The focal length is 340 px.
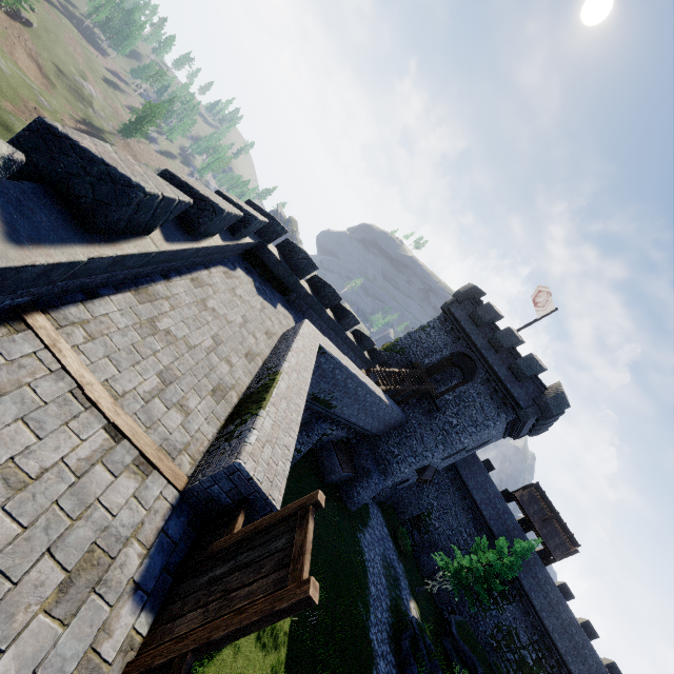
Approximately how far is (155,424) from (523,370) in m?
24.7

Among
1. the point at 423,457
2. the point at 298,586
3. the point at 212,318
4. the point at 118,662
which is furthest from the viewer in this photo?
the point at 423,457

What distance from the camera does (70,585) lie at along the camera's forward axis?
3031 millimetres

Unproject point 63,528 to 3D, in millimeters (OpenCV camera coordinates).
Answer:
(-2590, 1811, 3193)

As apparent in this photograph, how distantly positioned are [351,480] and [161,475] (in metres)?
23.2

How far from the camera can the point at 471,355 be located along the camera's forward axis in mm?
26469

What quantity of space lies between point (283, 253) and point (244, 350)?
726 cm

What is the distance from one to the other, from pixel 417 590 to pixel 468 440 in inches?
540

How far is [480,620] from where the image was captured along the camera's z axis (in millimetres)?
30938

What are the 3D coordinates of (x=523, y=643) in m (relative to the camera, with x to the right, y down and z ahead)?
(16.24, 26.67, 29.28)

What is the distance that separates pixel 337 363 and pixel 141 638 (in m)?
11.3

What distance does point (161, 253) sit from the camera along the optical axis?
556 cm

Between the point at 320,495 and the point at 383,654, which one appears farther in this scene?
the point at 383,654

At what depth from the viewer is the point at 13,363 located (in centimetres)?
358

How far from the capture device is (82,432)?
3.84 meters

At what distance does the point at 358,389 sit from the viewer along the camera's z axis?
17312mm

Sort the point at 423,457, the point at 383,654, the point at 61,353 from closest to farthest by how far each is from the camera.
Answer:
the point at 61,353 < the point at 383,654 < the point at 423,457

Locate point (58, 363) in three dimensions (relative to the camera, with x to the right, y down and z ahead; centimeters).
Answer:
(-331, 32, 401)

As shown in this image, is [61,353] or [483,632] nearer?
[61,353]

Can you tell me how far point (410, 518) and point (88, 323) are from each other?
38896 millimetres

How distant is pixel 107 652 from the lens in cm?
301

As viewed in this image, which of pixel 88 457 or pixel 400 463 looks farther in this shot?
pixel 400 463

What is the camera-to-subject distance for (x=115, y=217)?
4.08 meters
